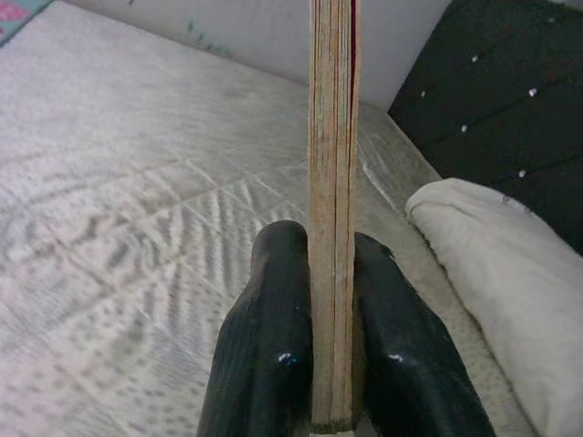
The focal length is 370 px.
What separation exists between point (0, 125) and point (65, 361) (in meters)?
0.460

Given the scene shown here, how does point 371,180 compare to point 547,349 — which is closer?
point 547,349

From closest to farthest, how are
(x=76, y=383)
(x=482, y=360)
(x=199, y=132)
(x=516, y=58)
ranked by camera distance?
(x=76, y=383) < (x=482, y=360) < (x=199, y=132) < (x=516, y=58)

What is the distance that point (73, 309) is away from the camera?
0.437 m

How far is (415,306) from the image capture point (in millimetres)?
64

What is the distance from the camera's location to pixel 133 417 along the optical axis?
0.378m

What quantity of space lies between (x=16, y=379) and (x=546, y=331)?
725mm

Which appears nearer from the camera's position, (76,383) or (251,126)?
(76,383)

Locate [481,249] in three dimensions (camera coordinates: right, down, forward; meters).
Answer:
(0.372, 0.064, 0.738)

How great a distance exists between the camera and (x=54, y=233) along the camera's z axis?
50.5cm

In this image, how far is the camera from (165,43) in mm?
1194

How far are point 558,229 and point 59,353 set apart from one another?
1.058 metres

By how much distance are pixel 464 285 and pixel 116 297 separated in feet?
2.083

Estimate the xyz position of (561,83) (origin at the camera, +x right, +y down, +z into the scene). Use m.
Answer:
(0.689, -0.348, 0.957)

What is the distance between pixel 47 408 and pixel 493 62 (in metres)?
1.341

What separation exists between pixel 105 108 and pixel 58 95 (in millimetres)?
87

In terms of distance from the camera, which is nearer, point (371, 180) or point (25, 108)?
point (25, 108)

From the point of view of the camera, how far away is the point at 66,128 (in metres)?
0.680

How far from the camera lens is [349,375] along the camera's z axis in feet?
0.223

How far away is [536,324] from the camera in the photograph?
61.5cm

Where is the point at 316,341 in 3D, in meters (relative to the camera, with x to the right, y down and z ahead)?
(0.004, 0.023, 0.068)

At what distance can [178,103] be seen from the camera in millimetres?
918

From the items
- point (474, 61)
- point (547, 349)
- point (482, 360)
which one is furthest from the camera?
point (474, 61)
